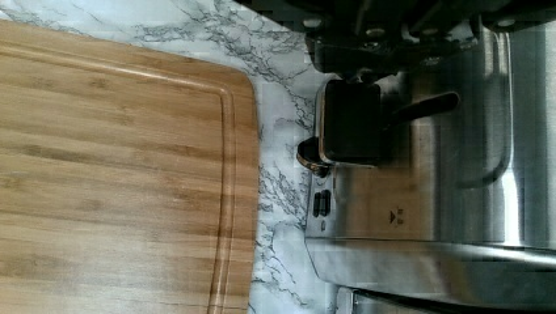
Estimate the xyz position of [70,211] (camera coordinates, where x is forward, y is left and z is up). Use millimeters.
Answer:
(254, 134, -37)

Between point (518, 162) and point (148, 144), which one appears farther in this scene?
point (148, 144)

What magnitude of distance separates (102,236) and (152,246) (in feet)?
0.102

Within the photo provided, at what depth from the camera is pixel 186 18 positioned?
1.042 feet

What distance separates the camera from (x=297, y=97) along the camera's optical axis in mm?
326

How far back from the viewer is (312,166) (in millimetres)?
259

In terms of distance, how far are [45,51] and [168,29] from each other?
8.7 cm

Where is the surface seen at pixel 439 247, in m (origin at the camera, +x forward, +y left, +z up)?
(0.151, -0.058, -0.036)

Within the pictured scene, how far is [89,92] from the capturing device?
0.271 meters

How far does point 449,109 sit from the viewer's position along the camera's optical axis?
156 millimetres

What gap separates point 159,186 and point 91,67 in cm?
9.3

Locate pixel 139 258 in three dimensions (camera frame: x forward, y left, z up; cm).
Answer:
(25.8, 9.2, -6.7)

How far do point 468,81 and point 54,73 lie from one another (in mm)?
250

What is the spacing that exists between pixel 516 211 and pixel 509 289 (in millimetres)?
27

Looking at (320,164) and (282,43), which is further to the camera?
(282,43)

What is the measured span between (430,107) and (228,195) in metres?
0.162

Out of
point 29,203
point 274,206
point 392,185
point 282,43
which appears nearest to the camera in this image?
point 392,185

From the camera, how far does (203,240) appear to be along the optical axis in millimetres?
270

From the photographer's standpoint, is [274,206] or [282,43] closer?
[274,206]

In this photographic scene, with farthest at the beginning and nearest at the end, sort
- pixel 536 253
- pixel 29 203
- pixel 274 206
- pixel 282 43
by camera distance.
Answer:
pixel 282 43 → pixel 274 206 → pixel 29 203 → pixel 536 253

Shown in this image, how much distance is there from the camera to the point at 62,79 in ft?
0.879

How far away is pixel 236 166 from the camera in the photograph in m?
0.286

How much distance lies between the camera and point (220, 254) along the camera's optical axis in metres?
0.272
